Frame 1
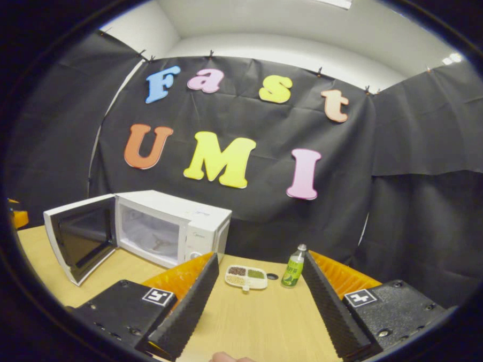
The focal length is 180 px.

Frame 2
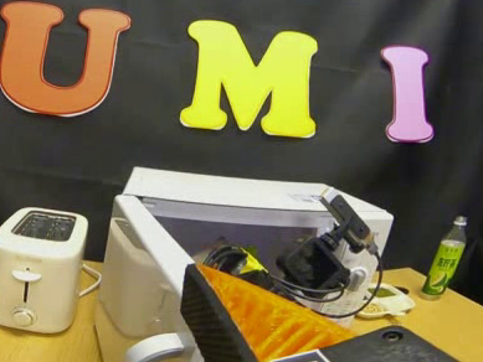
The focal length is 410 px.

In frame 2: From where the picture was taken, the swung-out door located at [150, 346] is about 0.239 m away.
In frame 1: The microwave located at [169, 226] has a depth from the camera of 0.551 m.
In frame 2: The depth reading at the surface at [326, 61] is 0.950 m.
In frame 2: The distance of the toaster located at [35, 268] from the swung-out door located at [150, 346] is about 0.253 m.
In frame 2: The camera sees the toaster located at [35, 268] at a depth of 0.415 m.
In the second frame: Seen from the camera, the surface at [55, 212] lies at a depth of 0.565 m.
